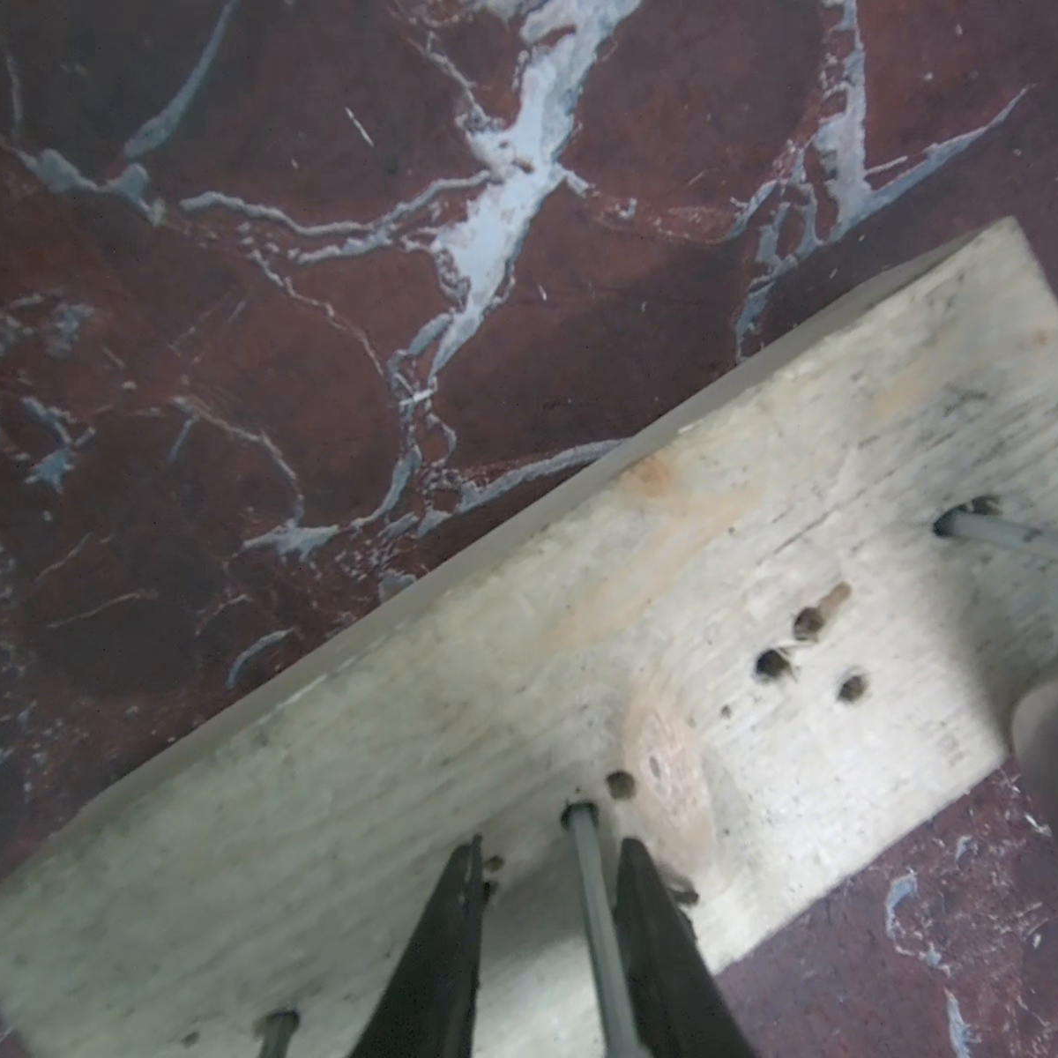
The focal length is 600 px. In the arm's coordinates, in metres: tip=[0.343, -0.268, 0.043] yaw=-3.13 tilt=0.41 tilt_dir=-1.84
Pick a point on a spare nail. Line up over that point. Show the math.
Spare nail: at (594, 907)
Going straight down, the gripper lands at: (543, 850)
Gap right in the image ≈ 0.006 m
Gap up in the image ≈ 0.000 m
Image right, in the arm's axes = (cos(yaw), sin(yaw)) = (cos(-3.13), sin(-3.13)) = (-1.000, -0.012)
Image up, in the arm's axes = (-sin(yaw), cos(yaw)) = (0.012, -1.000)
Move = gap right · image right + gap up · image up = 0.006 · (-1.000, -0.012) + 0.000 · (0.012, -1.000) = (-0.006, 0.000) m
Goal = tip + move = (0.343, -0.268) + (-0.006, 0.000) = (0.337, -0.268) m
Length of the move = √((-0.006)² + 0.000²) = 0.006 m
Lined up to begin with (within 0.02 m)? 0.006 < 0.02, so yes
